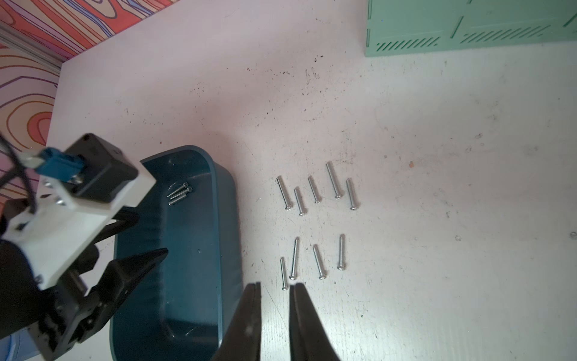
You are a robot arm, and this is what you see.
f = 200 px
the point at [350, 25] range from camera - 28.0 centimeters
Distance (the point at [316, 231], the point at [42, 297]) - 23.9 centimeters
the point at [316, 231] depth - 24.3 centimeters
the point at [463, 300] distance from the point at [349, 96] - 23.3 centimeters
measured depth of the point at [493, 234] - 18.9 centimeters
depth of the point at [42, 297] - 14.7 centimeters
